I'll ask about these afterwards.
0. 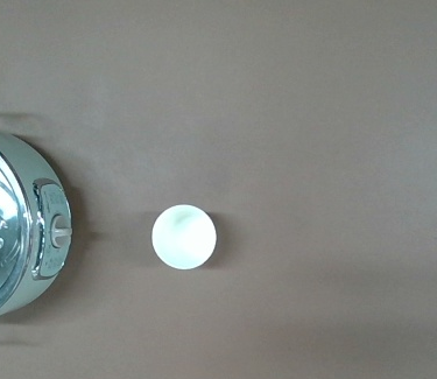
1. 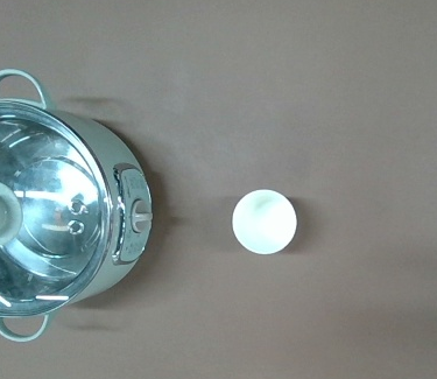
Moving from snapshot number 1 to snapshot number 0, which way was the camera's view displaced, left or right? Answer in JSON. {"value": "right"}
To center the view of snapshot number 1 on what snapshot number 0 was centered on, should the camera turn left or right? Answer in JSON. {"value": "right"}
